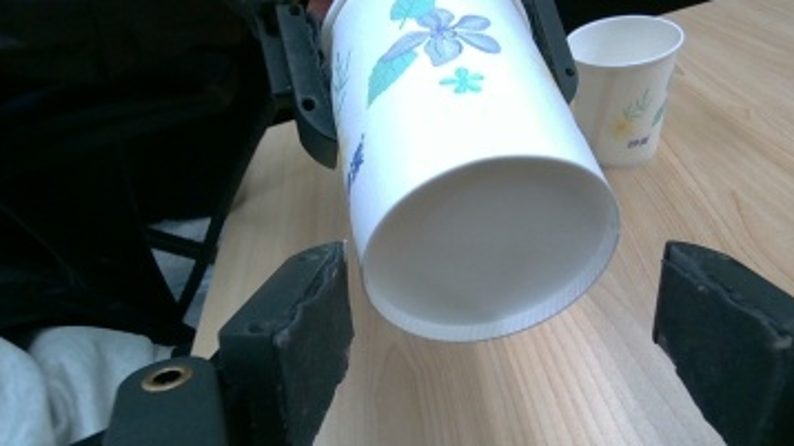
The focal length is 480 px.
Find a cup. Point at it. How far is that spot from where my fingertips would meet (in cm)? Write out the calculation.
Where the fingertips would meet: pixel (503, 276), depth: about 11.2 cm
Cup: pixel (624, 47), depth: about 33.3 cm
Forward = object depth - fingertip depth = 33.3 - 11.2 = 22.1 cm
Right of the fingertips: about 10.2 cm
Down from the fingertips: about -14.5 cm
Distance = sqrt(forward^2 + right^2 + down^2) = sqrt(22.1^2 + 10.2^2 + (-14.5)^2) = 28.3 cm
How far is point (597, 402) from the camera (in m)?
0.222
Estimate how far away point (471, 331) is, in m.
0.116
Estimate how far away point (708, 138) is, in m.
0.345
